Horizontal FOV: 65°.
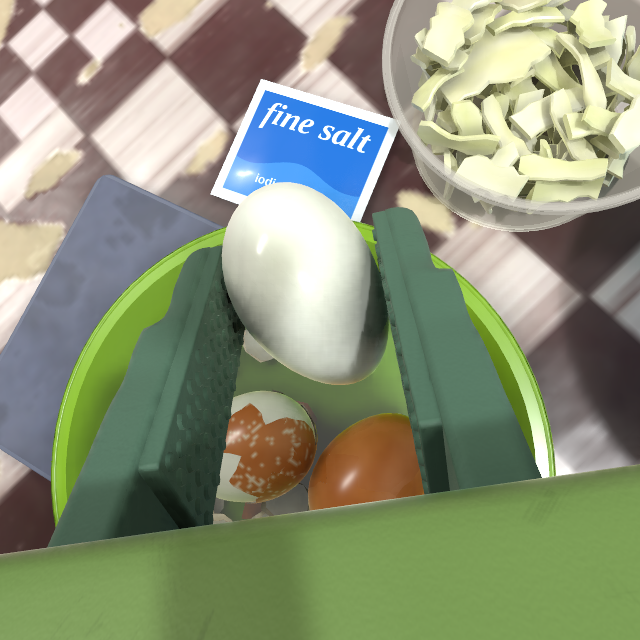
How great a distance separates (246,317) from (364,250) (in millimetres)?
31

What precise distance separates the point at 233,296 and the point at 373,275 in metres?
0.033

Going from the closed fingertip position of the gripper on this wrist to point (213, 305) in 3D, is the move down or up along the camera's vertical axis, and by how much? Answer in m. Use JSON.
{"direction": "down", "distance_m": 0.019}

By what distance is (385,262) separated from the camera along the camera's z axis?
0.348 ft

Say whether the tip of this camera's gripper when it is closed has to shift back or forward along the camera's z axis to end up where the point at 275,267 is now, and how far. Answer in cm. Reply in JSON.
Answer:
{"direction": "back", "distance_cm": 3.9}

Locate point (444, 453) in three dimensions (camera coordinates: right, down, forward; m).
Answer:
(0.018, 0.020, 0.074)

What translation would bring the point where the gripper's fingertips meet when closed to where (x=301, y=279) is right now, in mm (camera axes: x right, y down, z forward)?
(0, 14, -40)

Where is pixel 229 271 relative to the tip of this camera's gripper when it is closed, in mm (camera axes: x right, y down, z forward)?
(-16, 11, -32)

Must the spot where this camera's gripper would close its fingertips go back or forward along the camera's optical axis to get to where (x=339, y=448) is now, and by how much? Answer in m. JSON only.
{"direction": "forward", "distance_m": 0.043}

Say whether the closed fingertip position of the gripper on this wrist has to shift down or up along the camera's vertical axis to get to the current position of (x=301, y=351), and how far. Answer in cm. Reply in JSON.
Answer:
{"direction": "down", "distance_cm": 2.9}

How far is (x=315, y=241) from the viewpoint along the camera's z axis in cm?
10.6

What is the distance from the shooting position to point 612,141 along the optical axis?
184 mm

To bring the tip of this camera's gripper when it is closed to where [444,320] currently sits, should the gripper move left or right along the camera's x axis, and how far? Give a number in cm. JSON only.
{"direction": "right", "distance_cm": 2.5}

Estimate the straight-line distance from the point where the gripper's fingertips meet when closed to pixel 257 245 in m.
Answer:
0.040

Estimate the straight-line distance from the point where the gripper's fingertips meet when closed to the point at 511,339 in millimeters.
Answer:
90

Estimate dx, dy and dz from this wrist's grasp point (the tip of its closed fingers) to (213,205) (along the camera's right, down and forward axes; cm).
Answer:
(-5.1, -3.7, 11.3)

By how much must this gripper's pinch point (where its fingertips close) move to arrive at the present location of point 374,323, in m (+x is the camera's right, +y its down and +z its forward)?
(0.016, 0.023, -0.030)

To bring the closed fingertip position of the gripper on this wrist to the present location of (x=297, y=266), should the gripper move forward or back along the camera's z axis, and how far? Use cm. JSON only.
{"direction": "back", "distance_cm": 4.0}

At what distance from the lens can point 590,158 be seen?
0.195 meters

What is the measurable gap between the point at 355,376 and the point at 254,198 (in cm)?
4.7
